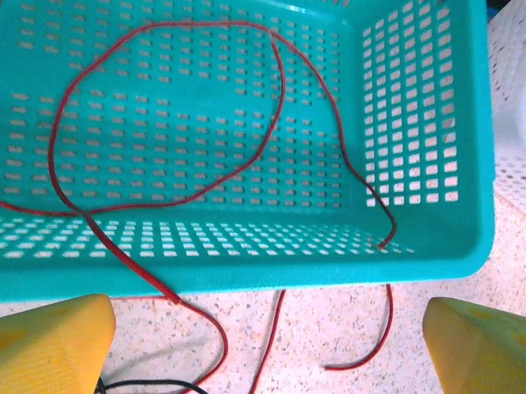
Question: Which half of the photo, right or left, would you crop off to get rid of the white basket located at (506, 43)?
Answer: right

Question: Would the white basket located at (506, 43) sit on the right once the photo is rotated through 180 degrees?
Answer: no

